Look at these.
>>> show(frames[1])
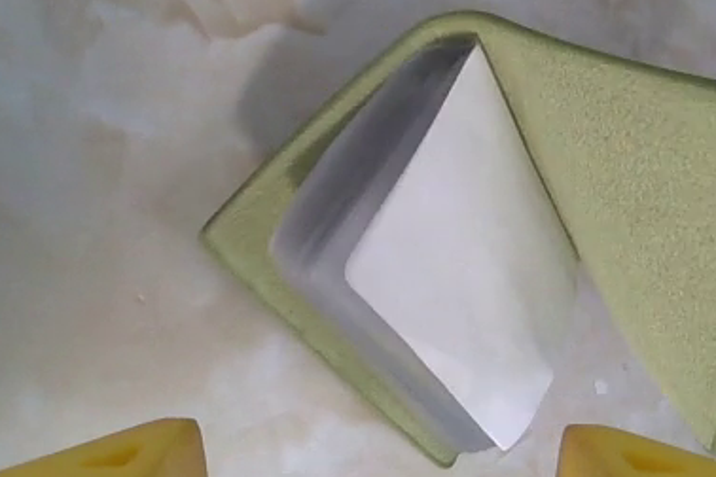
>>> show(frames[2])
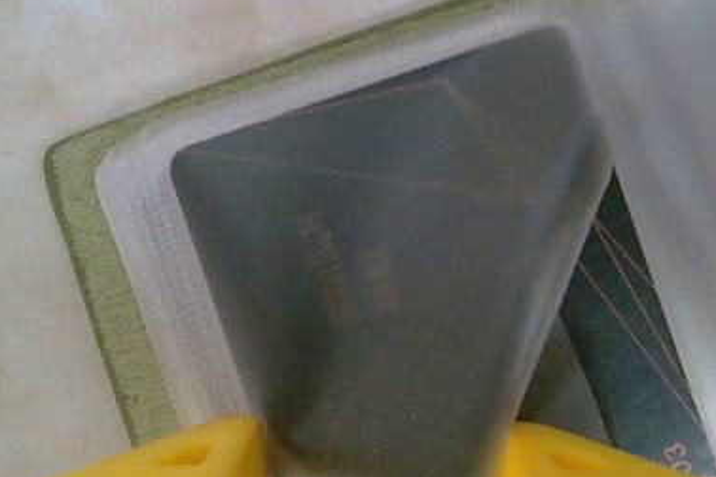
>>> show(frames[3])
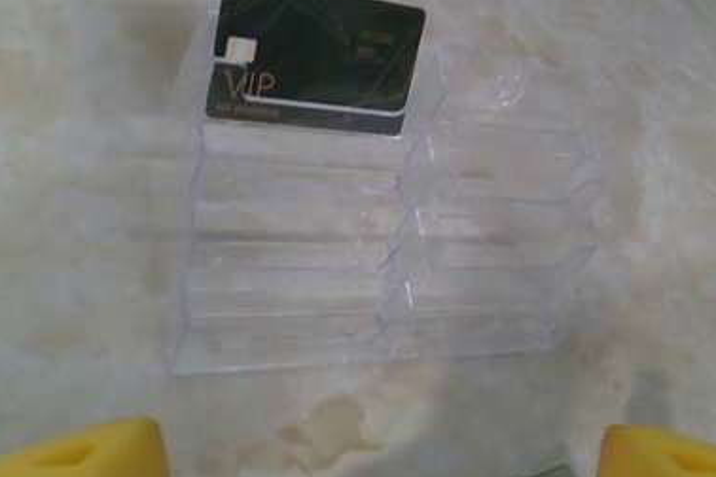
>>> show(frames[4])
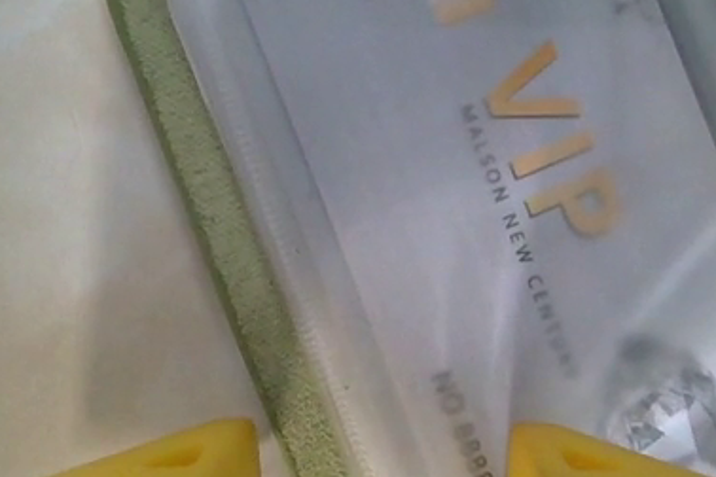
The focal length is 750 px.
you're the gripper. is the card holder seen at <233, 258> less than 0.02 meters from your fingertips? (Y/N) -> N
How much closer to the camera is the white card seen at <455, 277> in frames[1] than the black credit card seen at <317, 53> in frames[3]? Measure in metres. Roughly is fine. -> 0.12 meters
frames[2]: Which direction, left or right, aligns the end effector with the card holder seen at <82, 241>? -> Left
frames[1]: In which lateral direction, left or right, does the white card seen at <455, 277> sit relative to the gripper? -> Right
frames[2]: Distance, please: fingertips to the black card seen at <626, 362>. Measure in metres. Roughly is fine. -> About 0.04 meters
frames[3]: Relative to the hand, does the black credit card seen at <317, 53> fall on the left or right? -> Left
